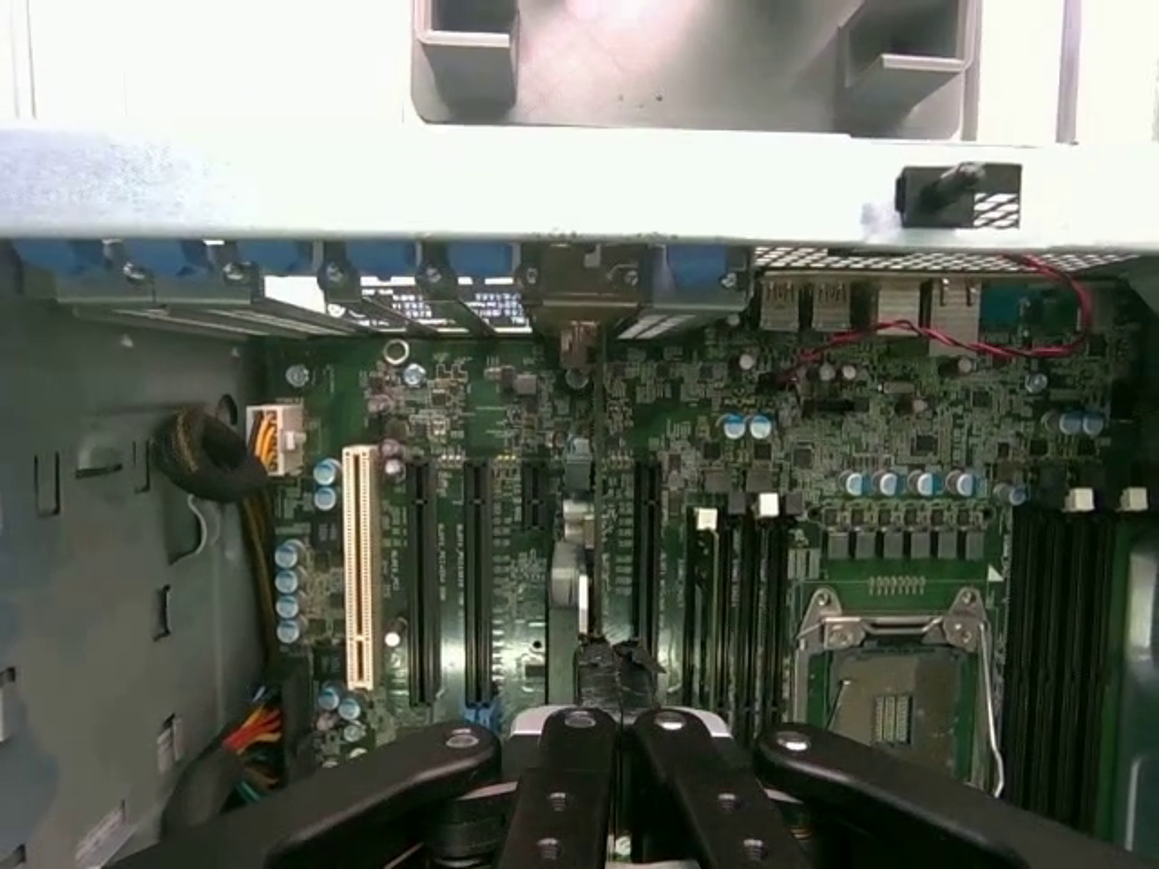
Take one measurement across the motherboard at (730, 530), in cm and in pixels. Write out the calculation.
Physical span ≈ 27.6 cm
Opposite edges: (277, 518), (1015, 538)
Span in pixels = √((1015 - 277)² + (538 - 518)²) = 738 px
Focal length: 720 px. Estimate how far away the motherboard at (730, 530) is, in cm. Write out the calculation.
Distance = focal length · physical span / span in pixels = 720 · 27.6 / 738 = 26.9 cm
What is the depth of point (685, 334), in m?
0.258
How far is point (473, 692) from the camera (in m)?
0.264
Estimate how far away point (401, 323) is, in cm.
20.9
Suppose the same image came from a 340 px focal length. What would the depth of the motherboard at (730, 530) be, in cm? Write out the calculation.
Distance = focal length · physical span / span in pixels = 340 · 27.6 / 738 = 12.7 cm
